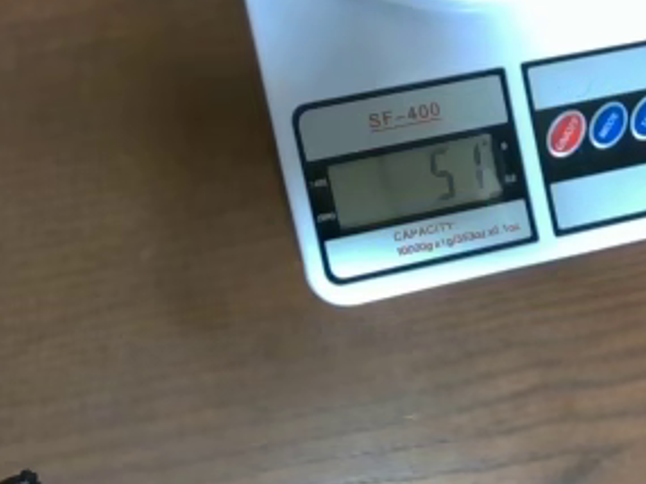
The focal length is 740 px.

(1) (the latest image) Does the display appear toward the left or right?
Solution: right
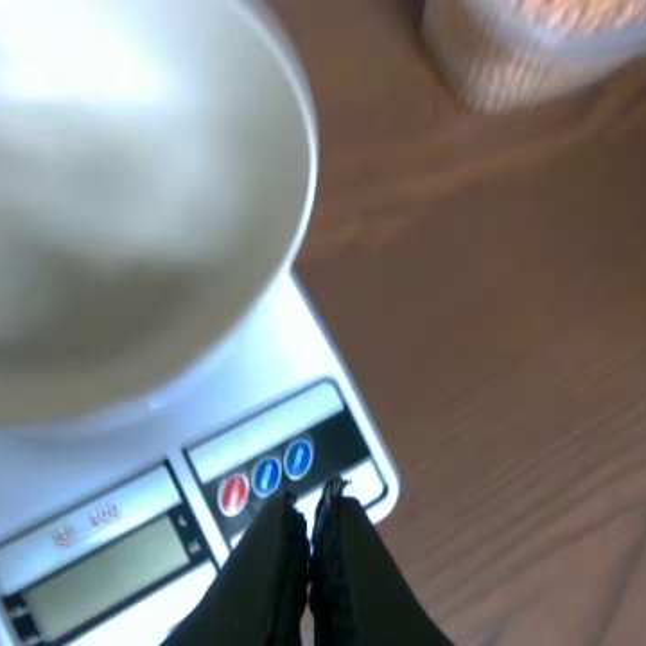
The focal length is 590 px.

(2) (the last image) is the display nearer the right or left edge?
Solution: left
